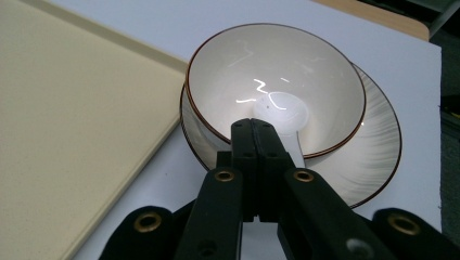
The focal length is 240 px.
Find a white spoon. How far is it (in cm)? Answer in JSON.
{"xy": [280, 108], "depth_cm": 18.8}
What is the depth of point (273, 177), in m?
0.08
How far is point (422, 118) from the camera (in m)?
0.25
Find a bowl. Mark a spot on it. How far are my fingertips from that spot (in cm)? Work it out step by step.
Where the fingertips would meet: pixel (248, 143), depth ≈ 11.2 cm
Bowl: pixel (259, 60), depth ≈ 18.8 cm
Ahead = object depth - fingertip depth = 18.8 - 11.2 = 7.6 cm
Right of the fingertips ≈ 1.5 cm
Down from the fingertips ≈ -6.2 cm
Total distance = √(ahead² + right² + down²) = √(7.6² + 1.5² + (-6.2)²) = 9.9 cm
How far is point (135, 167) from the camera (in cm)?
18.3
